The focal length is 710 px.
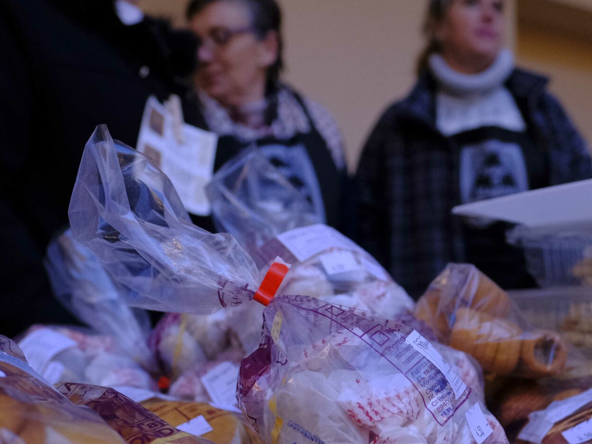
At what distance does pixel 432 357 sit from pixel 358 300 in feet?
0.63

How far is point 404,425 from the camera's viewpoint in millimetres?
558

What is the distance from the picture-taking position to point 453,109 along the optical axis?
2082 millimetres

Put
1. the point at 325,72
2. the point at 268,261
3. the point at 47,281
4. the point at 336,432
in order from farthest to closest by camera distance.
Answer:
the point at 325,72
the point at 47,281
the point at 268,261
the point at 336,432

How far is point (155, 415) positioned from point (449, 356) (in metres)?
0.28

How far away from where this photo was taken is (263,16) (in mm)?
2007

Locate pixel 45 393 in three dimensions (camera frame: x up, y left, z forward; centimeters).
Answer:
(-13, 18, 54)

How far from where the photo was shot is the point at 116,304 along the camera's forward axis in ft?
3.27

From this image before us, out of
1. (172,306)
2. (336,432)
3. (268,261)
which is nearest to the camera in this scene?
(336,432)

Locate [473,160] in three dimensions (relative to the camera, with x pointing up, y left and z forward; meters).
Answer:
(0.17, -0.50, 1.97)

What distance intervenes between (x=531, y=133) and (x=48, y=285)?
55.1 inches

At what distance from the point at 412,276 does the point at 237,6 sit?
0.88 meters

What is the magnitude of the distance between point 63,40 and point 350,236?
946 mm

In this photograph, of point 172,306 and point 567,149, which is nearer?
point 172,306

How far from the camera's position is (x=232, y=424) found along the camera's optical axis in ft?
2.20

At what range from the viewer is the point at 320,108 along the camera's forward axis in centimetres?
209

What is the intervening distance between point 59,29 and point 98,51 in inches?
2.9

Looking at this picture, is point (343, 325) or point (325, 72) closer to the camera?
point (343, 325)

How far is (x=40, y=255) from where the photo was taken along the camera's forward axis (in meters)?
1.20

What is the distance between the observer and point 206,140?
137cm

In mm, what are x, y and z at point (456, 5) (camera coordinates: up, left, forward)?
(638, -475, 2087)

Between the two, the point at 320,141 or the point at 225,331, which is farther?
the point at 320,141

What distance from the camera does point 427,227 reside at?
1969 millimetres
